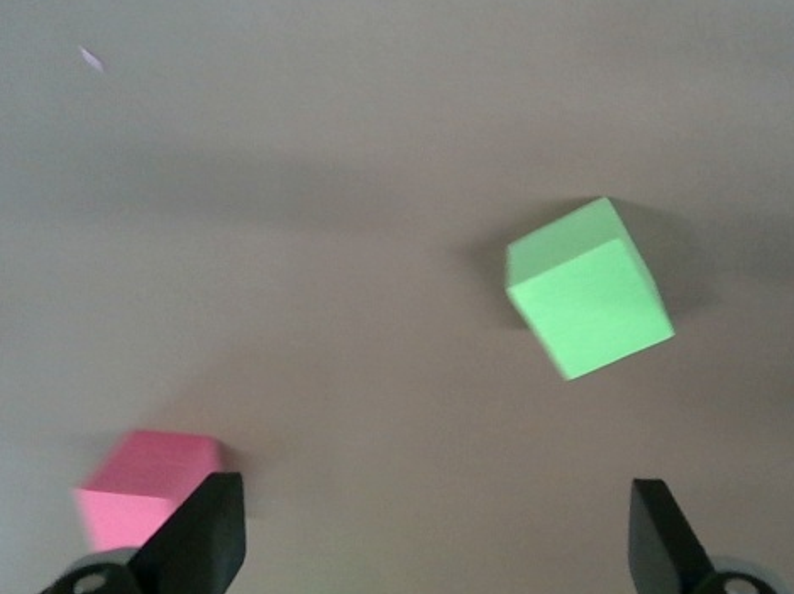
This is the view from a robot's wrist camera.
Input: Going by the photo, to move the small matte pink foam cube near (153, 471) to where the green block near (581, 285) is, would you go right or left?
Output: right
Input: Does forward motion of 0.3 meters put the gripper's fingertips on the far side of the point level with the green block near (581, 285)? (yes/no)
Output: yes
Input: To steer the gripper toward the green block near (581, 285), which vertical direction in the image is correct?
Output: up
